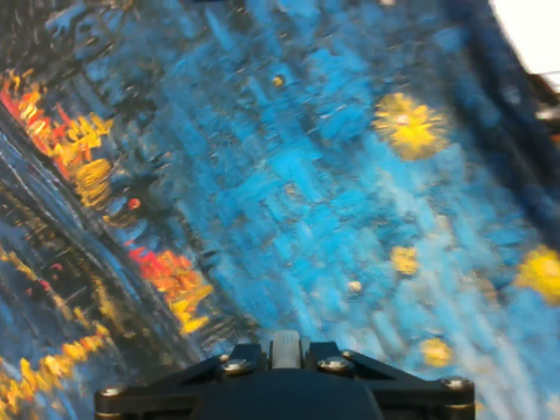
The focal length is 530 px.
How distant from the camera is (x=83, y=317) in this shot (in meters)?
0.43

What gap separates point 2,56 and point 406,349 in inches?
15.78

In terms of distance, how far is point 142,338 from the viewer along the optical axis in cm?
42.8

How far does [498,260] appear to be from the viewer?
445mm

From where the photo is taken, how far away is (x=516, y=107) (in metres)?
0.42

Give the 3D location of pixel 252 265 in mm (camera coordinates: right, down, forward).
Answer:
(-22, 46, 434)

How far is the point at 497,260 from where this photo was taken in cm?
44.5

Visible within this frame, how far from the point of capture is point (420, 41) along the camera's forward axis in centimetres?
44.2

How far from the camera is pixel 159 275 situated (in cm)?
42.9

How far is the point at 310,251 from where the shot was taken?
0.44 metres

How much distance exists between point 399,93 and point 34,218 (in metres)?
0.31

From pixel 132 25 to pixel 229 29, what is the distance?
7.7cm

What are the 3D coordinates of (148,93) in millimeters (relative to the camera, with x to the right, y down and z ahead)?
(-106, -94, 428)

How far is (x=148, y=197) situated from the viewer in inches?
16.89

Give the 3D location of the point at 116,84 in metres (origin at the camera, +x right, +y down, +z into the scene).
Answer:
(-0.131, -0.100, 0.427)

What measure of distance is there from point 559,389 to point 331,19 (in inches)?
14.48

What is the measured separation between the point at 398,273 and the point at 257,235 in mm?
123

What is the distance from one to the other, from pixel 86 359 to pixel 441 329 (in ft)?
0.95
